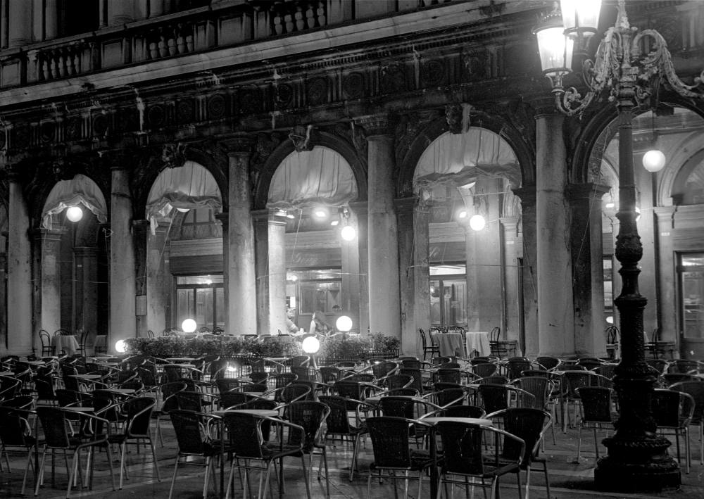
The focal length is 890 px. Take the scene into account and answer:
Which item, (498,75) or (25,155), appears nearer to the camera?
(498,75)

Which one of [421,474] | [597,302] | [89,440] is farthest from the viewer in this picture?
[597,302]

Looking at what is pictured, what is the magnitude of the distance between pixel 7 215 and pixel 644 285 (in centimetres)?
1757

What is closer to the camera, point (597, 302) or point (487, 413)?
point (487, 413)

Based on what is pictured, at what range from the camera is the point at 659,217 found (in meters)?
20.3

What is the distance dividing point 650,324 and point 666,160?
380 centimetres

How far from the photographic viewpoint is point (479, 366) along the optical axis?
42.7 ft

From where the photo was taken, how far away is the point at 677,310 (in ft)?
66.3

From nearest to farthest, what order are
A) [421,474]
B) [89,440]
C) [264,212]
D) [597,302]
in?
[421,474]
[89,440]
[597,302]
[264,212]

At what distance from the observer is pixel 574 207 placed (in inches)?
651

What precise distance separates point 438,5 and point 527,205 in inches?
165

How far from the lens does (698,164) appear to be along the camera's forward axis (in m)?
20.3

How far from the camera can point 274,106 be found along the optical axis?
765 inches

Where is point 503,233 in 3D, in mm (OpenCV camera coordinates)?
(3982, -425, 23234)

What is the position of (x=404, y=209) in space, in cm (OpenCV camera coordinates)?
(108, -83, 1825)

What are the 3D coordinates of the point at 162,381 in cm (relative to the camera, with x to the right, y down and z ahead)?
(-324, 226, 1513)

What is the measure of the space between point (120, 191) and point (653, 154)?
40.5ft

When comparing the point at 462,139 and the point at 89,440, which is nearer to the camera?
the point at 89,440

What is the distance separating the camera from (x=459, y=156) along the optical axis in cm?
1791

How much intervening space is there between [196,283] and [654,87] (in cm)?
1947

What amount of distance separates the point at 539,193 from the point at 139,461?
9090 mm

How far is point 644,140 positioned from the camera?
803 inches

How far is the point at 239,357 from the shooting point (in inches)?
691
